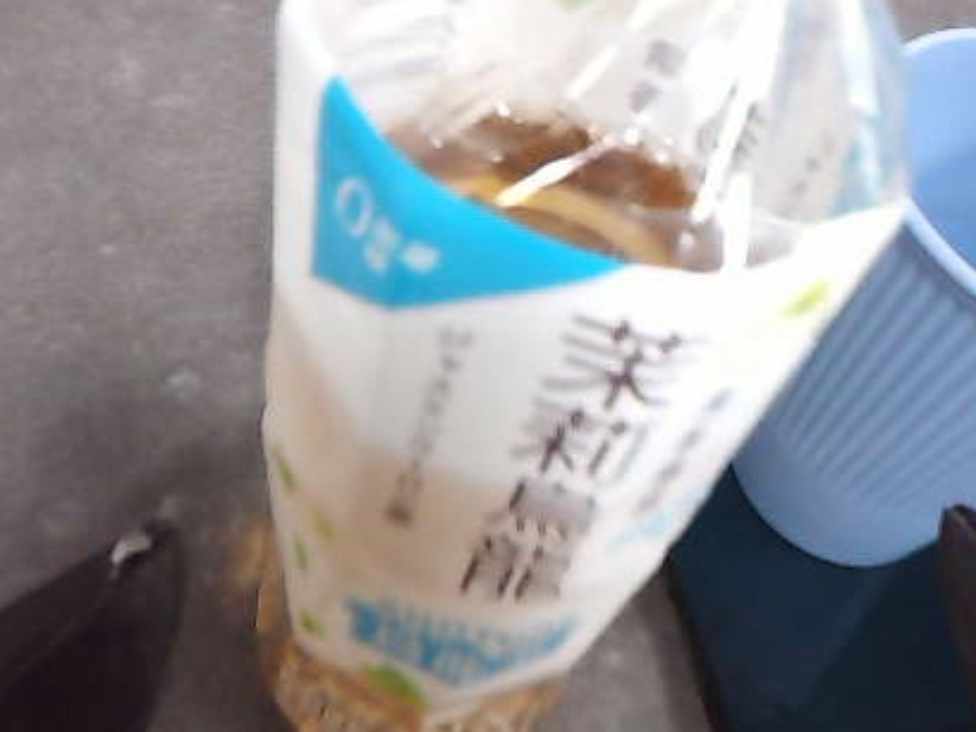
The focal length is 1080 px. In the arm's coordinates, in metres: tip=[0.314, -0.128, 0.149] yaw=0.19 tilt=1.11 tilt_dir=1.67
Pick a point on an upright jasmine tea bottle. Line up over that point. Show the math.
Upright jasmine tea bottle: at (549, 429)
Spot straight below the gripper: (574, 545)
Error right in the image ≈ -0.007 m
Error up in the image ≈ -0.002 m
Image right, in the arm's axes = (cos(yaw), sin(yaw)) = (cos(0.19), sin(0.19)) = (0.982, 0.189)
Image up, in the arm's axes = (-sin(yaw), cos(yaw)) = (-0.189, 0.982)
Move = error right * image right + error up * image up = -0.007 * (0.982, 0.189) + (-0.002) * (-0.189, 0.982) = (-0.006, -0.003) m
Goal = tip + move = (0.314, -0.128) + (-0.006, -0.003) = (0.308, -0.131) m
Length of the move = sqrt((-0.006)^2 + (-0.003)^2) = 0.007 m
Lined up before moving (within 0.02 m)? 0.007 < 0.02, so yes
